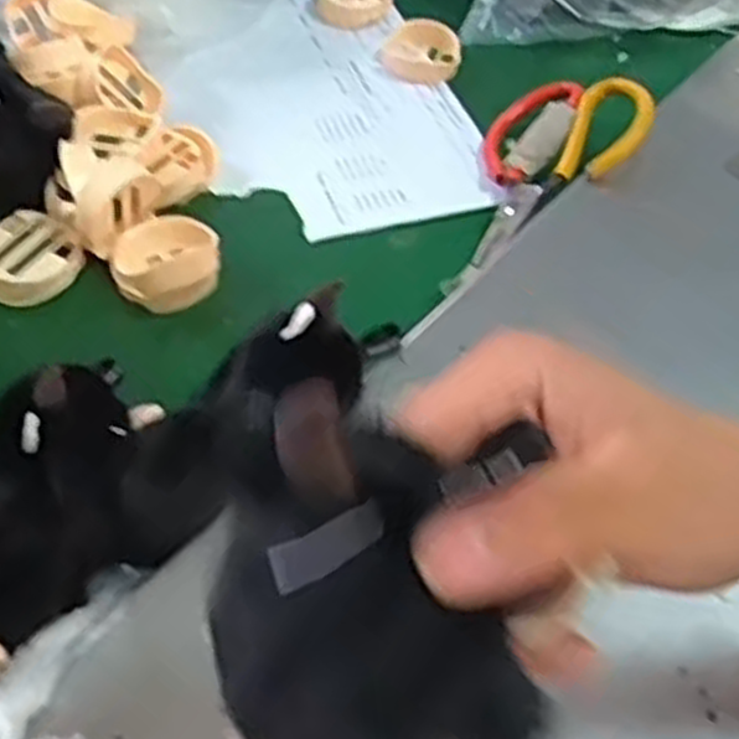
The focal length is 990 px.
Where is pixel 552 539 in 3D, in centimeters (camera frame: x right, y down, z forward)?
(4.1, 3.8, 22.6)

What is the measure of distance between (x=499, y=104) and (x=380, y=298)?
1.093 feet

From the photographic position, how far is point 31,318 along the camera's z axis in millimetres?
537

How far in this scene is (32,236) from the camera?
55.7 centimetres

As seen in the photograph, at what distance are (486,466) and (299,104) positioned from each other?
502mm

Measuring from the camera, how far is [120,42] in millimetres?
647

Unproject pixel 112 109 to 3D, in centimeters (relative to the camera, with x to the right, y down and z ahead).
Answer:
(-16.3, -16.5, 61.6)

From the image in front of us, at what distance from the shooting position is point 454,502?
0.23 metres

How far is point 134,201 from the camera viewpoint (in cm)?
55.7

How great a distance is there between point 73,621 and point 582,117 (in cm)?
42.8

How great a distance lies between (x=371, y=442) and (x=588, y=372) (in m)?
0.06

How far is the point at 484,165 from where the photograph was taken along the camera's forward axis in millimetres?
645

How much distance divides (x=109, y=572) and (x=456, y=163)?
1.177 ft

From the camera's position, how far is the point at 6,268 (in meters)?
0.55

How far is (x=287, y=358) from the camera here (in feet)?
1.47

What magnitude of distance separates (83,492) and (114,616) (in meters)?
0.05

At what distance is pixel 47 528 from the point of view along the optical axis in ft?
1.34

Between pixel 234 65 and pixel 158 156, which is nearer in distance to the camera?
pixel 158 156

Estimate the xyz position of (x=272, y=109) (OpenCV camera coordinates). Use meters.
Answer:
(-0.068, -0.180, 0.673)
